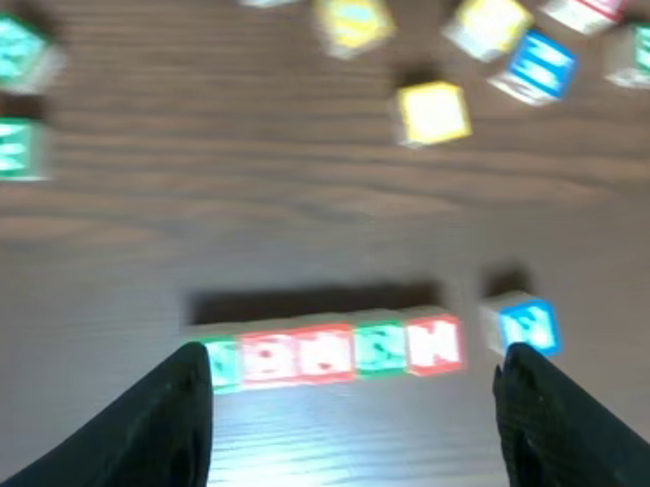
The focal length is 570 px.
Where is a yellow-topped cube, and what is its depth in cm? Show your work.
Location: (353, 14)
Opposite edges: (321, 32), (385, 4)
Apparent size = sqrt((385 - 321)^2 + (32 - 4)^2) = 70 px
Physical size: about 4.0 cm
Depth = focal length * physical size / apparent size = 570 * 4.0 / 70 = 32.6 cm
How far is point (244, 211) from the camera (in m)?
0.335
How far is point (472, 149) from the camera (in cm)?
36.0
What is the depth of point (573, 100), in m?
0.374
